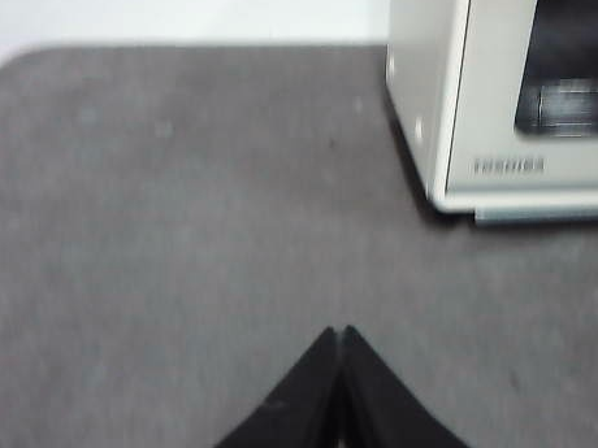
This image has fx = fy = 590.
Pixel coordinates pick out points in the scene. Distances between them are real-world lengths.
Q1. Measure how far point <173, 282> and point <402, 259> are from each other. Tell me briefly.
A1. The distance from point <173, 282> to point <402, 259> is 5.3 in.

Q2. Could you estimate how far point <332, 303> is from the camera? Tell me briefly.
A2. The depth at point <332, 303> is 12.7 in.

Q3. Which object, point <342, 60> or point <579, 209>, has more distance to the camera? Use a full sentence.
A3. Comparing point <579, 209> and point <342, 60>, the more distant object is point <342, 60>.

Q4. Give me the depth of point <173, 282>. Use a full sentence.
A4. Relative to the camera, point <173, 282> sits at a depth of 13.5 in.

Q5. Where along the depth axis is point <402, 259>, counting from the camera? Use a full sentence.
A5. In this image, the depth of point <402, 259> is roughly 13.9 in.

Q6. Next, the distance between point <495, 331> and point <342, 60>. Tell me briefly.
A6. As the crow flies, point <495, 331> to point <342, 60> is 17.2 in.

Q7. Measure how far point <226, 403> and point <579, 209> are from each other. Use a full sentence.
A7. The segment joining point <226, 403> and point <579, 209> has a length of 9.2 in.

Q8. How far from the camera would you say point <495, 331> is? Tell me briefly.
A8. Along the camera's viewing axis, point <495, 331> is 11.8 in out.

